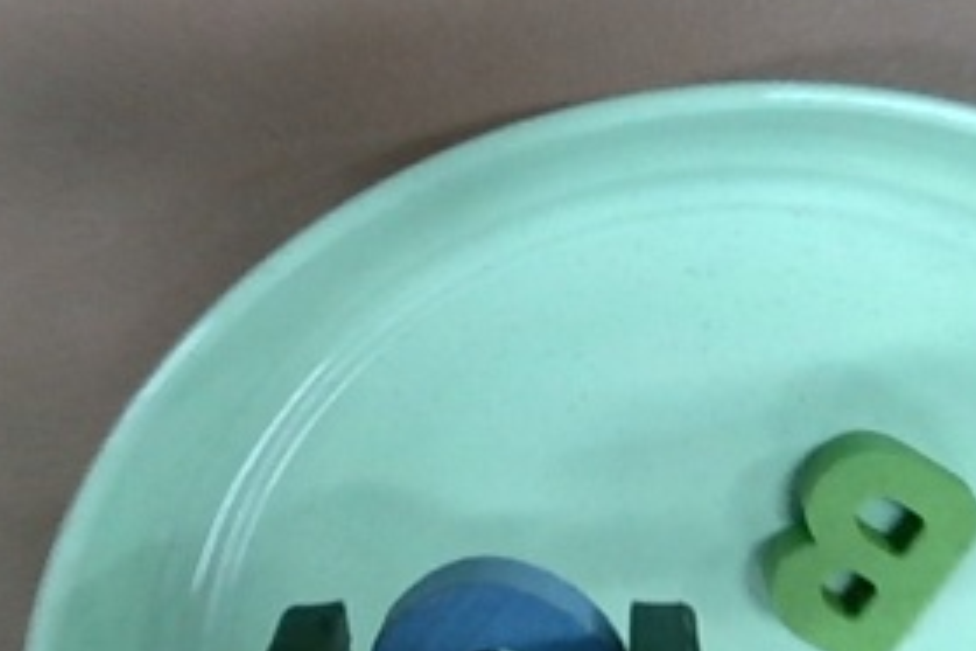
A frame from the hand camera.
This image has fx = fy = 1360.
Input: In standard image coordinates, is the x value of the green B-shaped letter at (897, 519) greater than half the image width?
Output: yes
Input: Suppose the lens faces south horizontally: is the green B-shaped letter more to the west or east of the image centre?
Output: west
